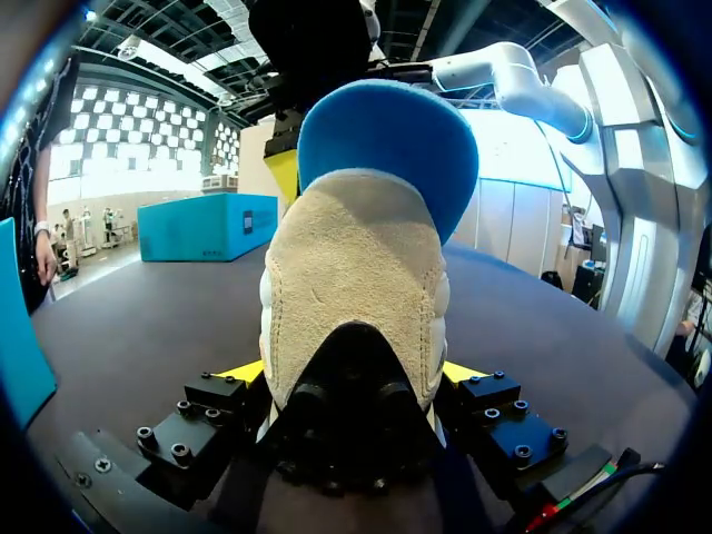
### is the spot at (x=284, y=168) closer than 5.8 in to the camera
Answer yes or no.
Yes.

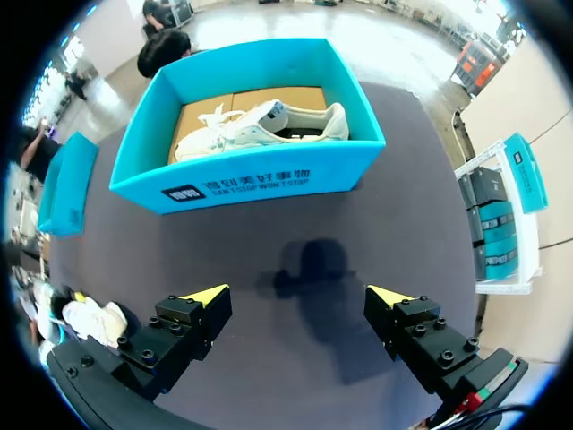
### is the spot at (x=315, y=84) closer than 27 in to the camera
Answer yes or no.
Yes.

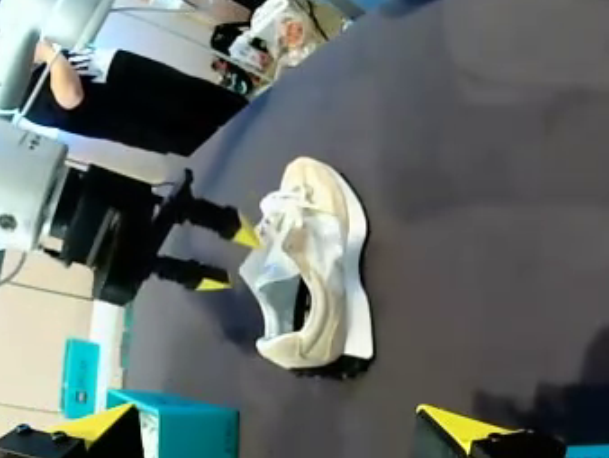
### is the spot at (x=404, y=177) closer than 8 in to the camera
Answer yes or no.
No.

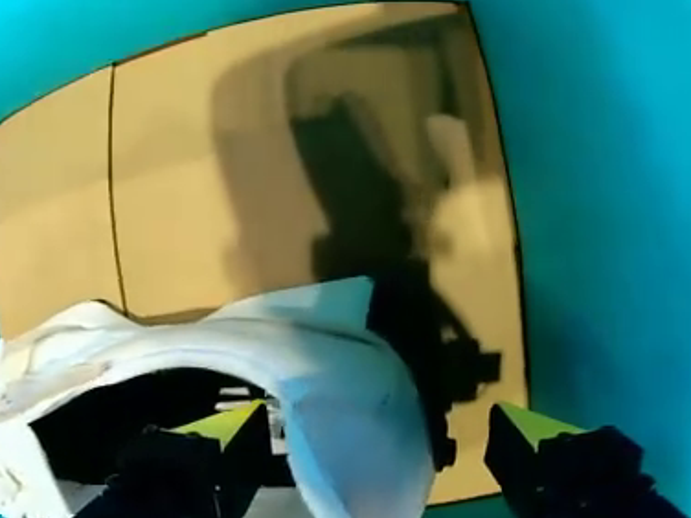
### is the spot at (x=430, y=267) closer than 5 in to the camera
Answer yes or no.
No.

